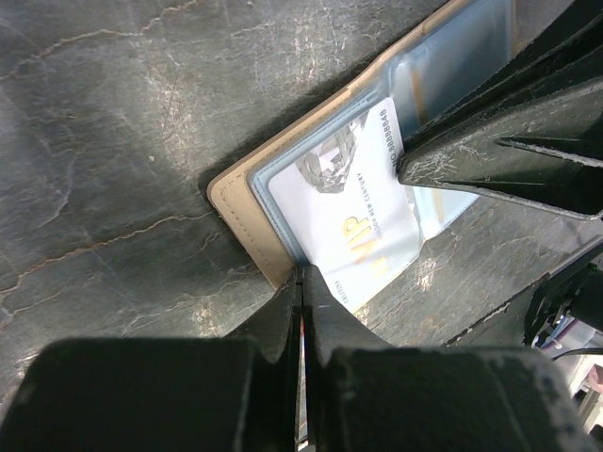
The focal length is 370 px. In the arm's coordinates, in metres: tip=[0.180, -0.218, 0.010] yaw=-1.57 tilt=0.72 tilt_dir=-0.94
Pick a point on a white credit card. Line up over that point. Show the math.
White credit card: pixel (340, 197)
Going straight down, the gripper lands at: (294, 270)
Error right in the picture: about 0.016 m
Error up in the picture: about 0.031 m
Picture right, in the arm's axes = (cos(yaw), sin(yaw)) = (cos(-1.57), sin(-1.57)) = (0.001, -1.000)
Picture up, in the arm's axes = (-sin(yaw), cos(yaw)) = (1.000, 0.001)
Move = error right * picture right + error up * picture up = 0.016 * (0.001, -1.000) + 0.031 * (1.000, 0.001) = (0.031, -0.016) m
New position = tip + move = (0.180, -0.218) + (0.031, -0.016) = (0.211, -0.234) m
Distance to move = sqrt(0.031^2 + (-0.016)^2) = 0.035 m
Lined up before the move (within 0.02 m)? 0.035 >= 0.02, so no
